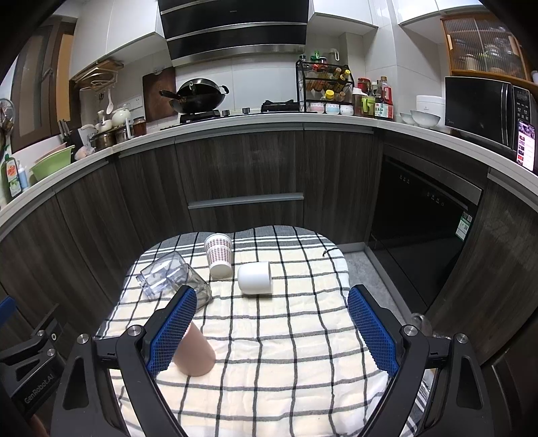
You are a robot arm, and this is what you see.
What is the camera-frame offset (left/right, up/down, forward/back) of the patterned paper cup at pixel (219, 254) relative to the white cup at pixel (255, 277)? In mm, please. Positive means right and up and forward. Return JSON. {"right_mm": -88, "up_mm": 38, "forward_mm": 69}
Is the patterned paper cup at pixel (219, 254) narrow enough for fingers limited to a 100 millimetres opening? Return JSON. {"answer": true}
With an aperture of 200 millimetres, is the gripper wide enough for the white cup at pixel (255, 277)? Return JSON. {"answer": true}
